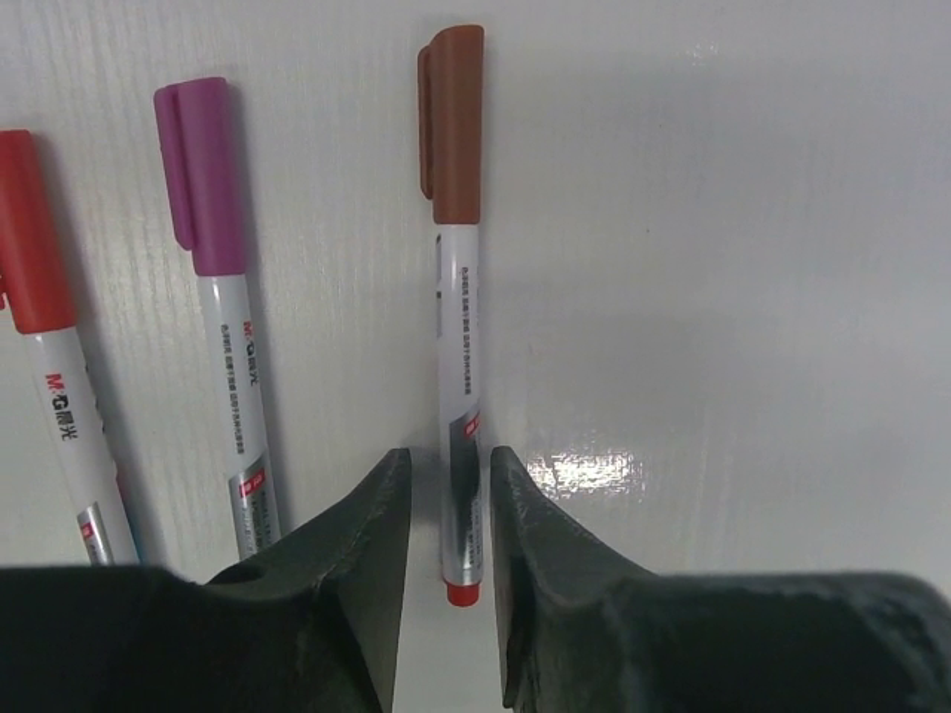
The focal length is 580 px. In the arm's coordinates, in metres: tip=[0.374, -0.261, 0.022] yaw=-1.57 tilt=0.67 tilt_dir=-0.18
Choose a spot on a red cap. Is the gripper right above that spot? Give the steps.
Red cap: pixel (34, 282)
Spot straight below the gripper: (451, 458)
Error right in the image ~ -0.088 m
Error up in the image ~ 0.045 m
Image right, in the arm's axes = (cos(yaw), sin(yaw)) = (cos(-1.57), sin(-1.57)) = (0.001, -1.000)
Image up, in the arm's axes = (-sin(yaw), cos(yaw)) = (1.000, 0.001)
Move = error right * image right + error up * image up = -0.088 * (0.001, -1.000) + 0.045 * (1.000, 0.001) = (0.045, 0.088) m
Target = tip + move = (0.374, -0.261) + (0.045, 0.088) = (0.419, -0.173) m
Distance to move = sqrt(0.045**2 + 0.088**2) = 0.099 m
Lined up (within 0.02 m)? 0.099 >= 0.02, so no
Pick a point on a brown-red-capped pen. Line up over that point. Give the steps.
Brown-red-capped pen: pixel (450, 60)
Spot straight below the gripper: (451, 458)
Error right in the image ~ -0.001 m
Error up in the image ~ 0.093 m
Image right, in the arm's axes = (cos(yaw), sin(yaw)) = (cos(-1.57), sin(-1.57)) = (0.001, -1.000)
Image up, in the arm's axes = (-sin(yaw), cos(yaw)) = (1.000, 0.001)
Move = error right * image right + error up * image up = -0.001 * (0.001, -1.000) + 0.093 * (1.000, 0.001) = (0.093, 0.001) m
Target = tip + move = (0.374, -0.261) + (0.093, 0.001) = (0.467, -0.260) m
Distance to move = sqrt(0.093**2 + 0.001**2) = 0.093 m
Lined up to begin with (within 0.02 m)? 0.093 >= 0.02, so no
